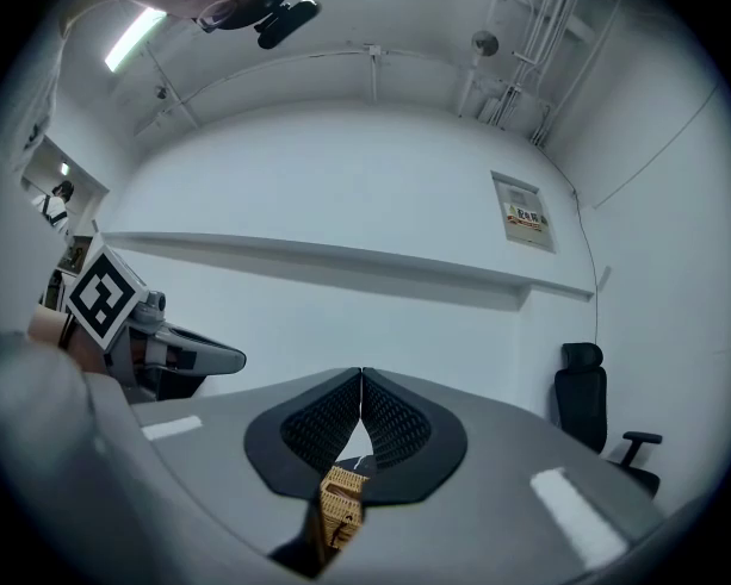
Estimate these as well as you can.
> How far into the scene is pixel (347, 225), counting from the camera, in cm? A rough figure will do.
around 80cm
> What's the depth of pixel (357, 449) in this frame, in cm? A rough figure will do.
around 72cm
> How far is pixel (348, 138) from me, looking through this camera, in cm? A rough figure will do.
around 96cm
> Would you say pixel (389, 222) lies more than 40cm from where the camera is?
yes
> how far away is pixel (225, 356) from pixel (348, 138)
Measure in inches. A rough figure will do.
around 53in
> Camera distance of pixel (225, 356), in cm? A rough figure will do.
around 15cm
